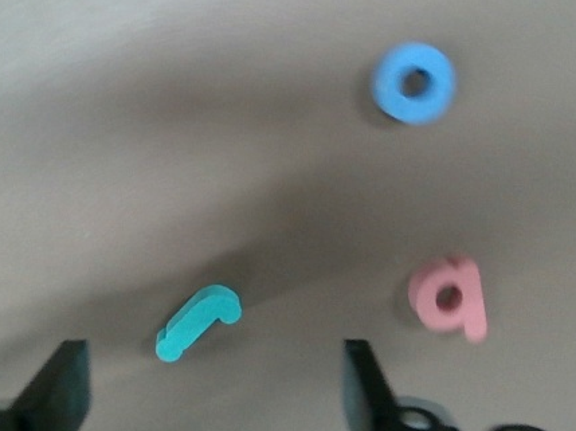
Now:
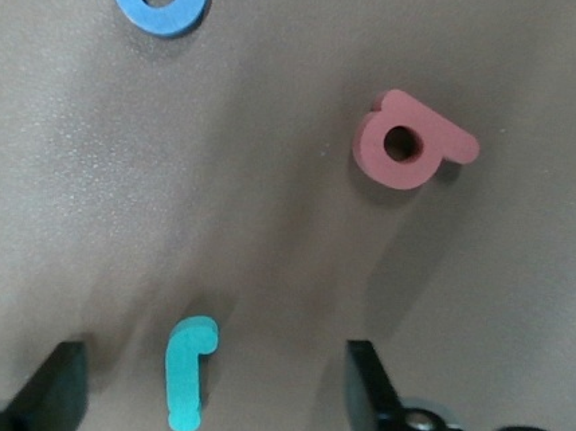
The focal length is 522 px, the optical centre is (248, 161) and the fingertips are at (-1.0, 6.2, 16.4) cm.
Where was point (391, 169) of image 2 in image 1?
[430, 311]
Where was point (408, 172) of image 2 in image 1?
[439, 320]
